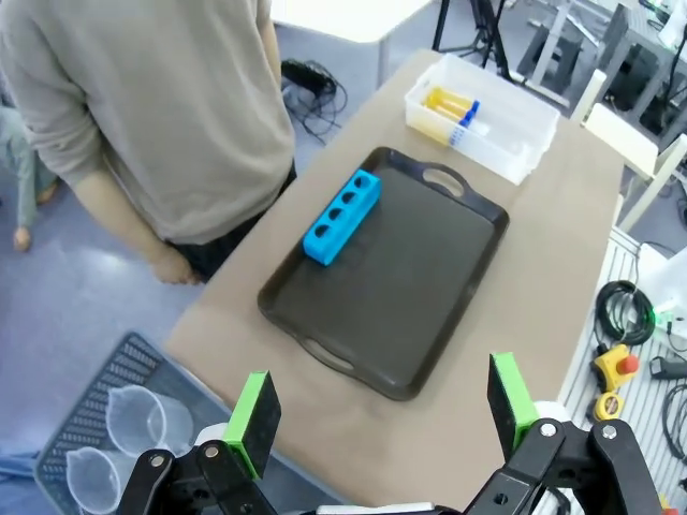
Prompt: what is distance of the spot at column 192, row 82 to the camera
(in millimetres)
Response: The spot at column 192, row 82 sits 477 mm from the camera.

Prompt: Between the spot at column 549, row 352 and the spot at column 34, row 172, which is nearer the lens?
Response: For the spot at column 34, row 172 versus the spot at column 549, row 352, closer to the camera is the spot at column 549, row 352.

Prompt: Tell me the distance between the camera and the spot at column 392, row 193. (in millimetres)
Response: The distance from the camera to the spot at column 392, row 193 is 707 mm.

